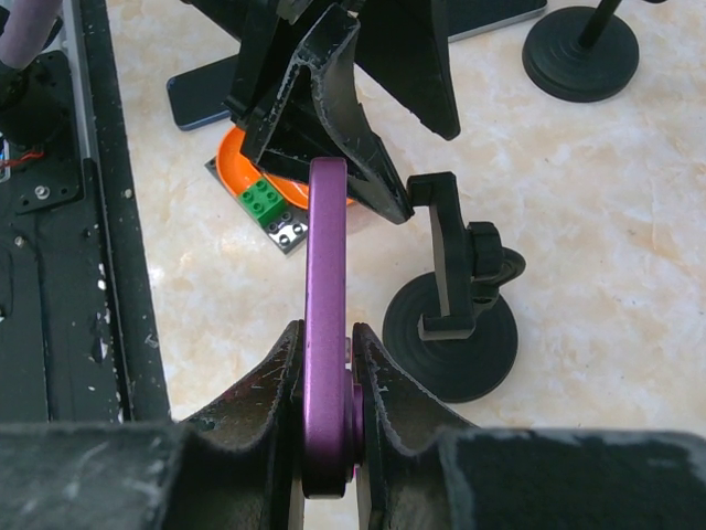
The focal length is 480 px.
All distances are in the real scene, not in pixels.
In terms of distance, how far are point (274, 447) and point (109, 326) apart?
1.403ft

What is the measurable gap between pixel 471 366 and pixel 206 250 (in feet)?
0.863

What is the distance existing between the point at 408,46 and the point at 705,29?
1.544ft

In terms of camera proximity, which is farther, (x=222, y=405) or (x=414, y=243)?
(x=414, y=243)

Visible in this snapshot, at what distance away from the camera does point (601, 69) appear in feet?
1.548

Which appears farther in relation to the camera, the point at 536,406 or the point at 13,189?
the point at 13,189

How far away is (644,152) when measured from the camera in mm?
456

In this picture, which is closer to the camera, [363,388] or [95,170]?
[363,388]

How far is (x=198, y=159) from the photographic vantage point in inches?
19.19

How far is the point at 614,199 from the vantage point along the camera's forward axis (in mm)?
443

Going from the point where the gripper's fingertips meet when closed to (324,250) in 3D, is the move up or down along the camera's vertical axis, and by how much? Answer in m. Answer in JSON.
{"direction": "up", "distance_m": 0.024}

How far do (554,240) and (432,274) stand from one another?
117mm

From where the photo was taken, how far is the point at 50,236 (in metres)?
0.464

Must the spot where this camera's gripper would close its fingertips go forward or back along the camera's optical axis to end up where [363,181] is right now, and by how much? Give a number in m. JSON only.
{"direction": "forward", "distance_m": 0.068}

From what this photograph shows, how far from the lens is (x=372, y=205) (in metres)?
0.240

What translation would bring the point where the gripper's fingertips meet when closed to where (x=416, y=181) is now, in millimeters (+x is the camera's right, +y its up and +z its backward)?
(37, 62, -84)

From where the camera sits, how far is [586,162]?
1.500ft

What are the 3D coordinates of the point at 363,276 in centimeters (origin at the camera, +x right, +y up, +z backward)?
(0.9, -1.1, -43.5)

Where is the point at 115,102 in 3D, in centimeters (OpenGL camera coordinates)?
(-26.7, 18.2, -52.9)

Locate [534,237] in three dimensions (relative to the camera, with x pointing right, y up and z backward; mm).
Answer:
(165, 25, -436)

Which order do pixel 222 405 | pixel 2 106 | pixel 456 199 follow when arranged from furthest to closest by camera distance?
1. pixel 2 106
2. pixel 456 199
3. pixel 222 405

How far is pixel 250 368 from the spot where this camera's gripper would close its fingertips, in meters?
0.286

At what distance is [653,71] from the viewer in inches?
19.13

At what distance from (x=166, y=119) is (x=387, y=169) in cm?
38.2

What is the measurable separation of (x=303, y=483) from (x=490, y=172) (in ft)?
1.385

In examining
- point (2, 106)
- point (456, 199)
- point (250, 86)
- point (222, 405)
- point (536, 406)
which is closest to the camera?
point (222, 405)

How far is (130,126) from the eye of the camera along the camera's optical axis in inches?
19.98
